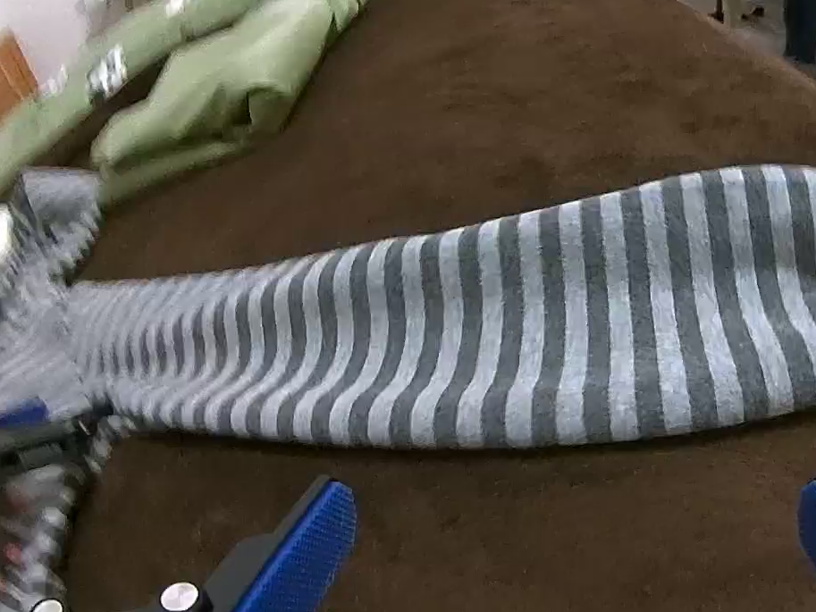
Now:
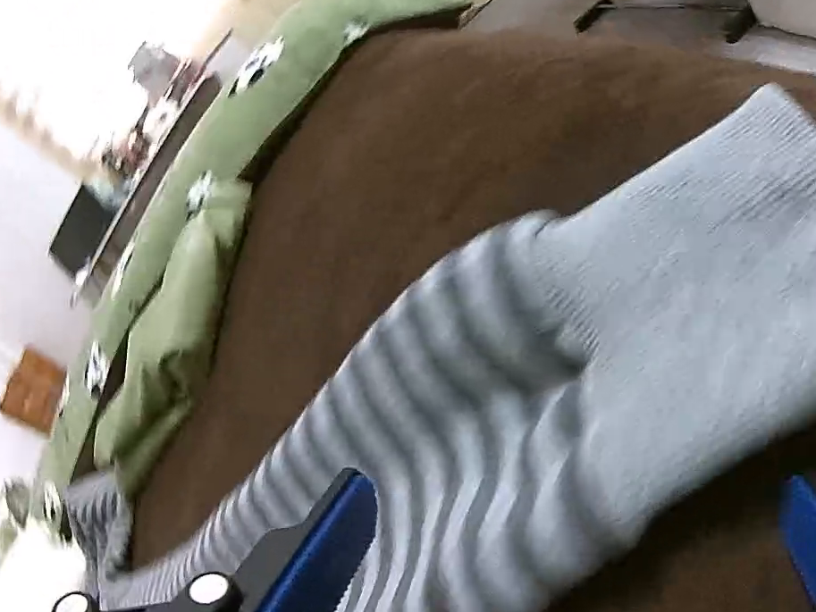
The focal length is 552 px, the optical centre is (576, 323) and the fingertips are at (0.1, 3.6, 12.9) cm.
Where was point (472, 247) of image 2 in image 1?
[809, 173]
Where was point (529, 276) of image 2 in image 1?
out of view
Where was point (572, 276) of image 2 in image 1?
out of view
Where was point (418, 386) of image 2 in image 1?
[730, 233]
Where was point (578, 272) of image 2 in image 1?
out of view
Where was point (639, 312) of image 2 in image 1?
out of view
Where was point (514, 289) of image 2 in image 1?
out of view
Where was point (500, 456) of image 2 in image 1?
[783, 306]
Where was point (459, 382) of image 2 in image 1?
[767, 246]
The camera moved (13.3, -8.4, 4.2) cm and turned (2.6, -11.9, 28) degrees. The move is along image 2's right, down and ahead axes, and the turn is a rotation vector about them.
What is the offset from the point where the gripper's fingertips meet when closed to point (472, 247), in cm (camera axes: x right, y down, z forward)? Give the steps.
Same point in image 1: (809, 173)
Lens distortion: large, but it mostly cancels out here
Corrected for the turn = (809, 173) rotated by (-2.6, 11.9, -28) degrees = (843, 57)
Parallax in x = 843 − 472 = 371 px
Pixels from centre = 843 − 576 = 267 px
Depth = (focal length × move right − pixels from centre × move ahead) ÷ parallax = (552 × 13.3 − 267 × 4.2) ÷ 371 = (7341.6 − 1121.4) ÷ 371 = 6220.2 ÷ 371 = 16.8 cm
Right of the camera = (x − centre x) × depth ÷ focal length = (472 − 576) × 16.8 ÷ 552 = -3.2 cm
Down from the camera = (y − centre y) × depth ÷ focal length = (247 − 323) × 16.8 ÷ 552 = -2.3 cm
From the fingertips = (right, down, depth) − fingertips = (-3.2, -2.3, 16.8) − (0.1, 3.6, 12.9) = (-3.3, -5.9, 3.9) cm
Between the fingers? no
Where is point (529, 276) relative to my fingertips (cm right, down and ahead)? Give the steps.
Same point in image 1: out of view, so can't triangulate
Depth by eye ≈ 14.6 cm
Right of the camera = (x − centre x) × depth ÷ focal length = (529 − 576) × 14.6 ÷ 552 = -1.2 cm
Down from the camera = (y − centre y) × depth ÷ focal length = (276 − 323) × 14.6 ÷ 552 = -1.2 cm
From the fingertips = (right, down, depth) − fingertips = (-1.2, -1.2, 14.6) − (0.1, 3.6, 12.9) = (-1.3, -4.8, 1.7) cm
Between the fingers? no
